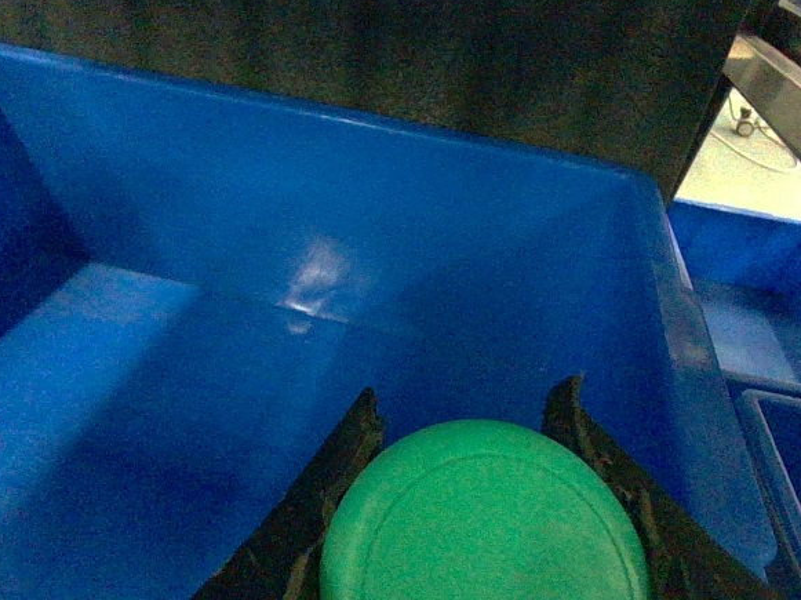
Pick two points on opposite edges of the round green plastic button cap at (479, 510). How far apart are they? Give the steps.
Physical size ≈ 3.5 cm
Edge pixels: (339, 510), (622, 510)
Size in pixels = 622 - 339 = 283 px
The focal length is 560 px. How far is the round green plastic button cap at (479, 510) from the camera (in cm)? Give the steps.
Depth = focal length · physical size / size in pixels = 560 · 3.5 / 283 = 6.9 cm
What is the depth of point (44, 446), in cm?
33.0
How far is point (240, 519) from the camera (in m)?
0.308
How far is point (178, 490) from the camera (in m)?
0.317
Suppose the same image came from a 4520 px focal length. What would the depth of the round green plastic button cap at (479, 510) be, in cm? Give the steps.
Depth = focal length · physical size / size in pixels = 4520 · 3.5 / 283 = 55.9 cm
